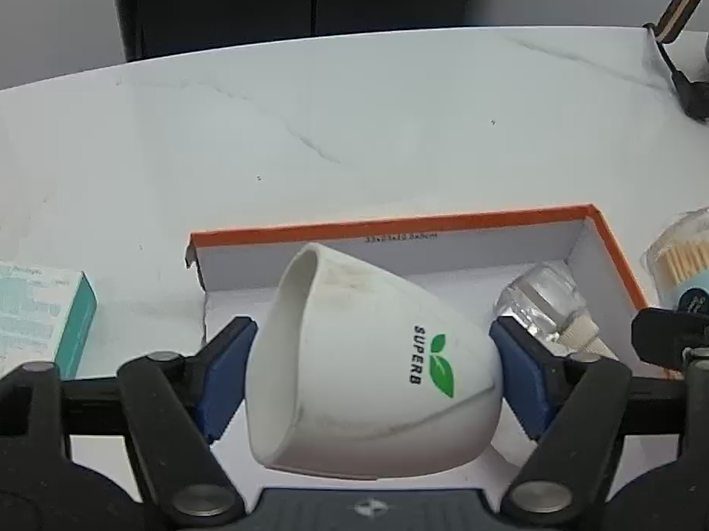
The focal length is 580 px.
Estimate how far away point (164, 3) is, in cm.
116.4
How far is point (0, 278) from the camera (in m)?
0.267
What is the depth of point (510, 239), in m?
0.325
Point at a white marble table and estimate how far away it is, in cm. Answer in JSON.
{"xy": [299, 120], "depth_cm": 42.5}
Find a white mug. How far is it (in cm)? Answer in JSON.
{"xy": [369, 371], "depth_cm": 11.1}
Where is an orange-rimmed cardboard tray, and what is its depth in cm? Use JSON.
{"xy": [401, 225], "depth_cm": 30.4}
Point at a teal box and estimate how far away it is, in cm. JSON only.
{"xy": [12, 333], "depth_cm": 24.7}
